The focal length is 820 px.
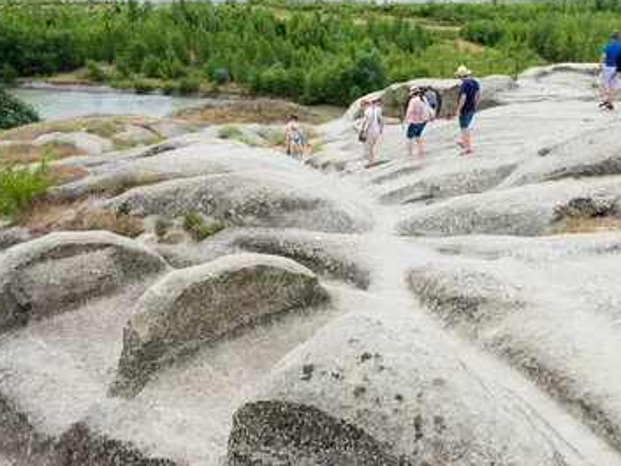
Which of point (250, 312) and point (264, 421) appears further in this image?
point (250, 312)

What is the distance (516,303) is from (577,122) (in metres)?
13.3

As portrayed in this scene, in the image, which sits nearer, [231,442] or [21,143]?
[231,442]

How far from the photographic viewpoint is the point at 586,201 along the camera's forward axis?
18265mm

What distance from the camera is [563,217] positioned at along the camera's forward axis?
1821cm

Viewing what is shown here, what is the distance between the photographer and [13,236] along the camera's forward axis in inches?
893

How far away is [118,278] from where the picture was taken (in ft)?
56.5

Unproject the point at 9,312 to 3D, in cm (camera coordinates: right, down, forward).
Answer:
(-576, 150, 1619)

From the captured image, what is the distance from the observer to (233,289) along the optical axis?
14238mm

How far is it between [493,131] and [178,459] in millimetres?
18151

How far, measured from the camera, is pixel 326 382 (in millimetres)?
10113

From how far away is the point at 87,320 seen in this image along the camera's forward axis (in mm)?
16332

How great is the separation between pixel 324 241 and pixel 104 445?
24.3ft

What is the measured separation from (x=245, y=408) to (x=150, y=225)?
12.0 metres

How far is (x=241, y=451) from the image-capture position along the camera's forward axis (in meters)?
10.7

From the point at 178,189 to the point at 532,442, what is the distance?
48.5 ft

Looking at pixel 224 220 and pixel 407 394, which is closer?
pixel 407 394

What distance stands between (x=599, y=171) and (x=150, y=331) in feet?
39.2

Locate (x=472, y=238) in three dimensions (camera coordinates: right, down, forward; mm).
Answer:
(3597, 118, 17984)

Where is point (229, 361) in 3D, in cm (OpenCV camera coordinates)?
(-133, 212, 1378)

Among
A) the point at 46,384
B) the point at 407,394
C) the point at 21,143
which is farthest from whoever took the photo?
the point at 21,143

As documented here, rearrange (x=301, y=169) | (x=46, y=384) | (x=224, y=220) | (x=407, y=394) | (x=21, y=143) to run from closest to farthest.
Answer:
1. (x=407, y=394)
2. (x=46, y=384)
3. (x=224, y=220)
4. (x=301, y=169)
5. (x=21, y=143)

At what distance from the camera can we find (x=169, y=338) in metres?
13.6
